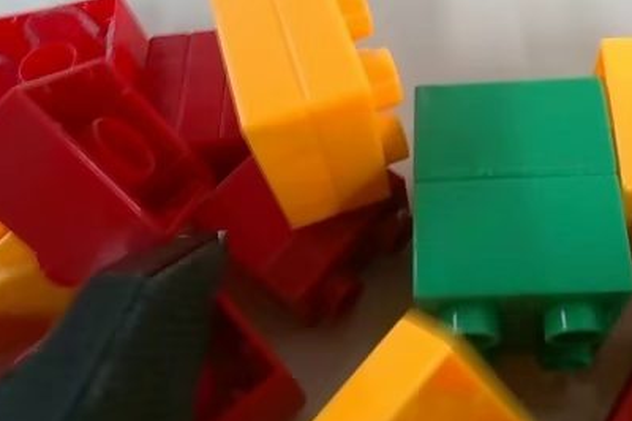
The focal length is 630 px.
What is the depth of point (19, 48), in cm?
12.1
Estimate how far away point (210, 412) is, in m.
0.094
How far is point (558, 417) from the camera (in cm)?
10.6
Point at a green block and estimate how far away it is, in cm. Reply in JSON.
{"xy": [522, 201], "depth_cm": 9.5}
